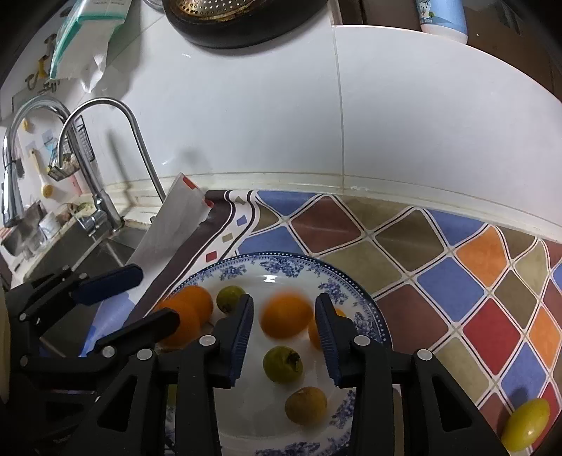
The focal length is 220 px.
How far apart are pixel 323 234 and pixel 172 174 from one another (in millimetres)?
300

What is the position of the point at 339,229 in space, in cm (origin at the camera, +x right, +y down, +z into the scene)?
(6.8, -1.5, 26.0)

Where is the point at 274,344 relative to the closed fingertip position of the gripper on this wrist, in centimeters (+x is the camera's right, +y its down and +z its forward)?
(-1.0, 4.9, 3.6)

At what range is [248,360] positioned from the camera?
15.7 cm

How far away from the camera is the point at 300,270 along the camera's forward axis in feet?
0.703

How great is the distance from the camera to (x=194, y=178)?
1.122 feet

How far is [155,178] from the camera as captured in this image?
23.9cm

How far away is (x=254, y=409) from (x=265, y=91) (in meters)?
0.313

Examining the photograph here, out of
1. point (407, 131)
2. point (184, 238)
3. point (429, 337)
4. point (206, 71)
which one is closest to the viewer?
point (429, 337)

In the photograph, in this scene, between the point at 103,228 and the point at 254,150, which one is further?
the point at 103,228

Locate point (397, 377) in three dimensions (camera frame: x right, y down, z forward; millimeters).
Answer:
(43, 52, 62)

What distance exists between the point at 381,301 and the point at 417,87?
0.222m

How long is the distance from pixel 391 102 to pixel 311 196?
147mm

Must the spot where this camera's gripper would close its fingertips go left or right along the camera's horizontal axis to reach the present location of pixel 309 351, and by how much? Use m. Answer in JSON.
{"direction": "right", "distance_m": 0.019}

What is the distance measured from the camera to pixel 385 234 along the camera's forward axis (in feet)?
0.779

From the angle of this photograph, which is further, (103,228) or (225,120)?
(103,228)

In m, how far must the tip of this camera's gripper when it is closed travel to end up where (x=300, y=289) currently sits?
0.073

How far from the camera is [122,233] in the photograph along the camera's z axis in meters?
0.389

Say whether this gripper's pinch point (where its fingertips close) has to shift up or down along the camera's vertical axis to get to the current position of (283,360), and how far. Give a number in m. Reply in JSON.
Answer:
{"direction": "down", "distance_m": 0.045}

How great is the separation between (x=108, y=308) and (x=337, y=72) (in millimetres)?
395

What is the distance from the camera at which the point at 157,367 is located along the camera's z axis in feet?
0.199

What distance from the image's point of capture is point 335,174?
25.5 centimetres

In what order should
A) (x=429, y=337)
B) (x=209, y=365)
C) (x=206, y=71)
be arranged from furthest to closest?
1. (x=206, y=71)
2. (x=429, y=337)
3. (x=209, y=365)

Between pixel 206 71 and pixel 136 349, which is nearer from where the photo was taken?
pixel 136 349

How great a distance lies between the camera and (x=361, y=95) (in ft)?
0.588

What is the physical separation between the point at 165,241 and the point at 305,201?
0.632 feet

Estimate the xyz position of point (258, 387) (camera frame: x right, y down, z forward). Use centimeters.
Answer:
(-2.0, 11.1, 13.8)
